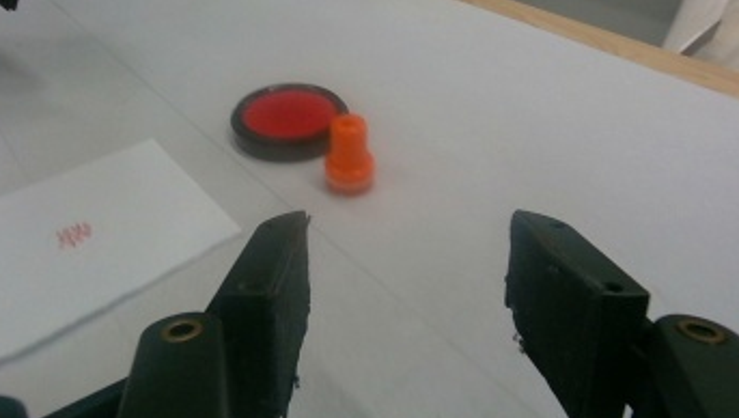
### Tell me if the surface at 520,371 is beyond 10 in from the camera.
No.

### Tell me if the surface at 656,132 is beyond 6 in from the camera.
Yes.

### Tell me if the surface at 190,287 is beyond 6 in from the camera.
Yes.

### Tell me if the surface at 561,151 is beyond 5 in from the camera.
Yes.

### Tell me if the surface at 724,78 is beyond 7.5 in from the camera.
Yes.

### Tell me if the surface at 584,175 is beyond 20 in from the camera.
No.

